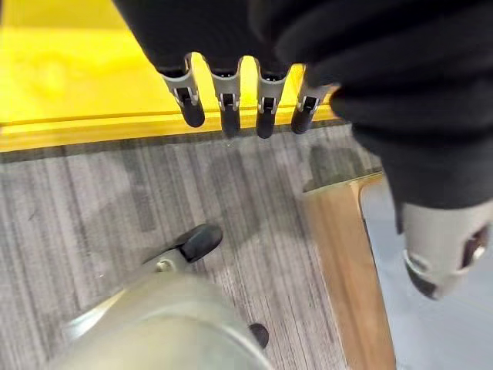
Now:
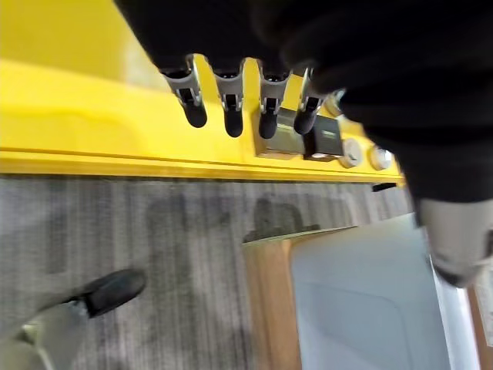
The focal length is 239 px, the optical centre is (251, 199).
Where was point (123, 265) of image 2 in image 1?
[201, 220]
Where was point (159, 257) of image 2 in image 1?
[229, 212]
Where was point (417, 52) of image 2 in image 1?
on the gripper
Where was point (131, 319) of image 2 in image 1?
[216, 265]
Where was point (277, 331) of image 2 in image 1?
[349, 270]
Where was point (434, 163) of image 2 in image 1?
on the gripper
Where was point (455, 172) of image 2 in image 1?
on the gripper
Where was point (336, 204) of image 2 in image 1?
hidden
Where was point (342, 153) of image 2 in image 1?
hidden
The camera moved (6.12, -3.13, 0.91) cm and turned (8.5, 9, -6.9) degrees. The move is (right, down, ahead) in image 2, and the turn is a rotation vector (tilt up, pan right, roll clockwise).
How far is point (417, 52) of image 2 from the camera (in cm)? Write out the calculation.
Match in image 1: it moves with the camera, so can't triangulate
Estimated depth: about 5.0 cm
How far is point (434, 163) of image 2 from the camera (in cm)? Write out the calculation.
Match in image 1: it moves with the camera, so can't triangulate
Estimated depth: about 6.8 cm
